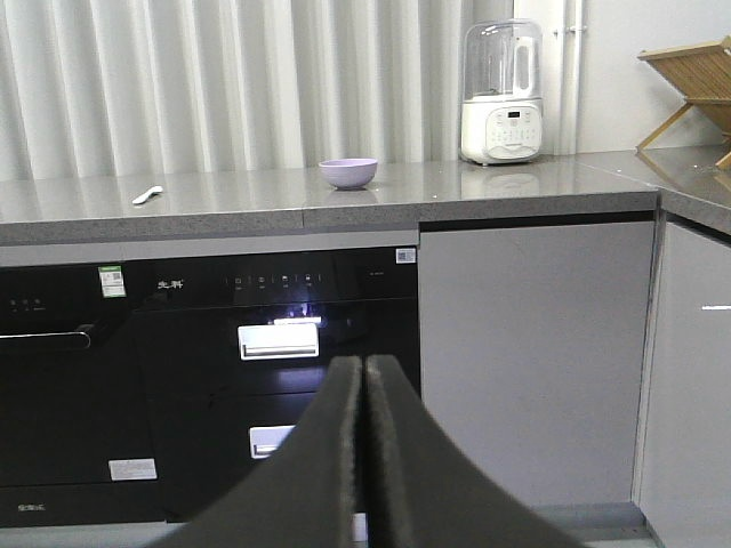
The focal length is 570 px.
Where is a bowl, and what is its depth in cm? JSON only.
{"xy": [348, 174], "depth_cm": 121.4}
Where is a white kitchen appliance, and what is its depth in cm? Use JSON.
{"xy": [500, 77], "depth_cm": 150.2}
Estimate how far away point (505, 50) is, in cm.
147.0
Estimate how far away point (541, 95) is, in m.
1.613
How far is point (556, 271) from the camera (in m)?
1.122
